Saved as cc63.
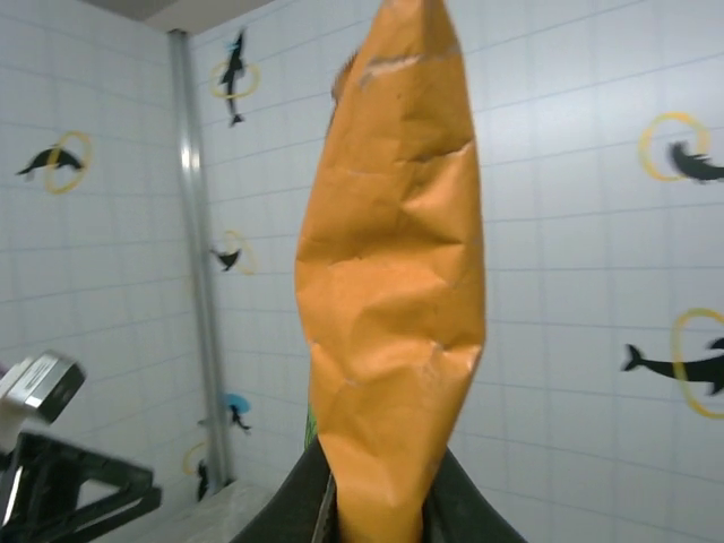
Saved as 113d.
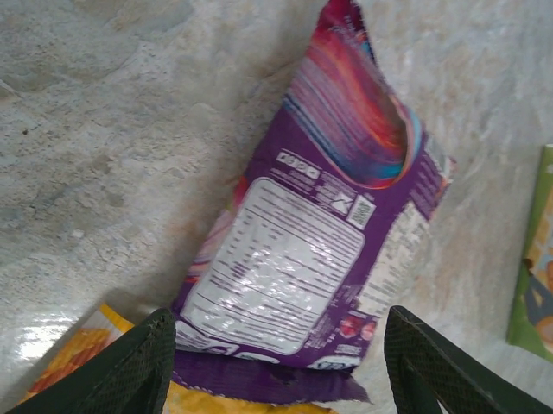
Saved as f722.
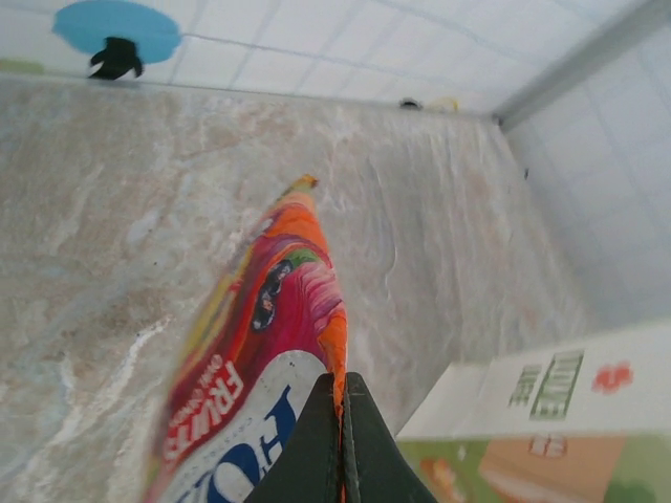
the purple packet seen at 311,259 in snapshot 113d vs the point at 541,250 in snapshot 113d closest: The purple packet seen at 311,259 in snapshot 113d
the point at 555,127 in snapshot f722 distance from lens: 0.690 m
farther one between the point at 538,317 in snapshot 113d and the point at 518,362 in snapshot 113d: The point at 518,362 in snapshot 113d
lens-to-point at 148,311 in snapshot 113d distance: 0.135 m
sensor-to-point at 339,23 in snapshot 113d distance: 0.128 m
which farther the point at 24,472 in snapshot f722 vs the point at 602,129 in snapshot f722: The point at 602,129 in snapshot f722
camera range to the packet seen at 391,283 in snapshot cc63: 0.065 m
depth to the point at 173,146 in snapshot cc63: 0.898 m
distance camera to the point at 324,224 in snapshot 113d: 0.133 m
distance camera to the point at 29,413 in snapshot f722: 0.223 m
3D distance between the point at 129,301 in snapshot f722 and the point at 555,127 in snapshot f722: 0.704 m
